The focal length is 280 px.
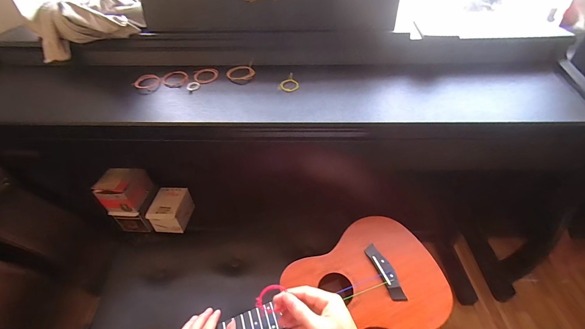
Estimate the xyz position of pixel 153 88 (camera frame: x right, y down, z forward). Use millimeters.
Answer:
(-320, -174, 638)

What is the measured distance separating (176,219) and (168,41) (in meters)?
0.706

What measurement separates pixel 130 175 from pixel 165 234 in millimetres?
311

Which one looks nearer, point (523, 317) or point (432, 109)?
point (432, 109)

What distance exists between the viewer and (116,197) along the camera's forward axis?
1.044m

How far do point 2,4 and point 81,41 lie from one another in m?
0.773

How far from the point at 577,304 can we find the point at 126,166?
1814 millimetres

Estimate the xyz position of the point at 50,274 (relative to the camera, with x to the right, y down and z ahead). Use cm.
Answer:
(-82.6, 37.7, 94.9)

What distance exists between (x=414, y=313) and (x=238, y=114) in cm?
47.0

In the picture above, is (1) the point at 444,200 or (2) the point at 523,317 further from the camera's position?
(1) the point at 444,200

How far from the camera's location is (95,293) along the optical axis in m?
1.036

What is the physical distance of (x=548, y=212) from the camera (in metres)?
1.091

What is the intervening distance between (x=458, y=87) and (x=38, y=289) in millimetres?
1374

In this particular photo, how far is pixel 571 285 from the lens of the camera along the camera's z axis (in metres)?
1.103

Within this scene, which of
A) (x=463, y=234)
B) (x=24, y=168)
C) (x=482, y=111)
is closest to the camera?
(x=482, y=111)

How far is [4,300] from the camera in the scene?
84.0cm

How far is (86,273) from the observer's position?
1.029 meters

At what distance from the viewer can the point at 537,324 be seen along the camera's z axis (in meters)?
1.008

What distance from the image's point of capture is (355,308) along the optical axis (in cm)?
44.6

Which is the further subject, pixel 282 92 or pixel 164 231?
pixel 164 231

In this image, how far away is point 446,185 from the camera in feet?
4.337

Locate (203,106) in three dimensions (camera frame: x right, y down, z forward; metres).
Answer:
(-0.190, -0.124, 0.591)

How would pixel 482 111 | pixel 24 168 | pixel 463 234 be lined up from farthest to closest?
1. pixel 463 234
2. pixel 24 168
3. pixel 482 111
